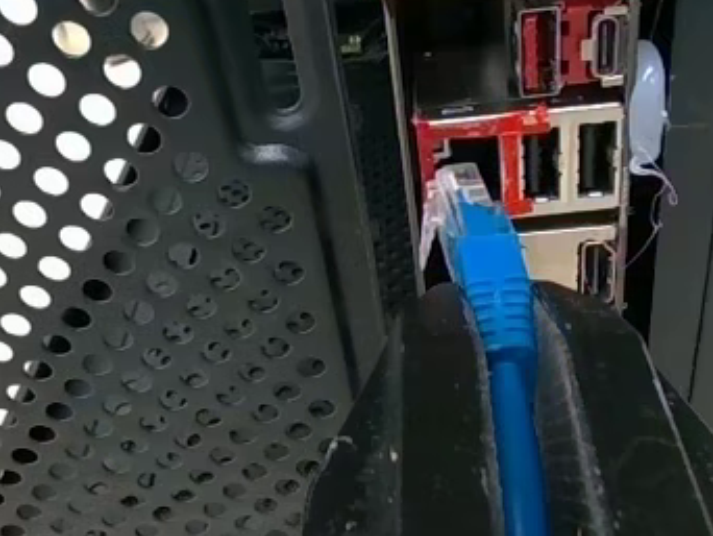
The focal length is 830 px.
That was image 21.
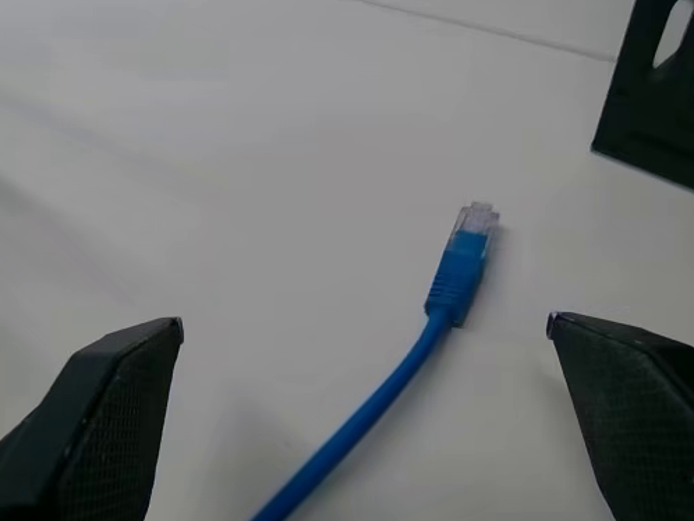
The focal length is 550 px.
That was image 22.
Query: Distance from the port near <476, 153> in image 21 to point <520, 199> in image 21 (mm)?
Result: 11 millimetres.
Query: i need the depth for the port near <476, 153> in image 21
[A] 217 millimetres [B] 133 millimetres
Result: [B]
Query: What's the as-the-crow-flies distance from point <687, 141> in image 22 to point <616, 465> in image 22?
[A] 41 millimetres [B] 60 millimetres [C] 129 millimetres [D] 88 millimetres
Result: [C]
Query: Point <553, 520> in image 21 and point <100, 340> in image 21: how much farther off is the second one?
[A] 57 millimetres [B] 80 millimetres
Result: [B]
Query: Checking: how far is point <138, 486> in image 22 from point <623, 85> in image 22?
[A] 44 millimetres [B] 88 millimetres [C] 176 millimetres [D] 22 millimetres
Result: [C]
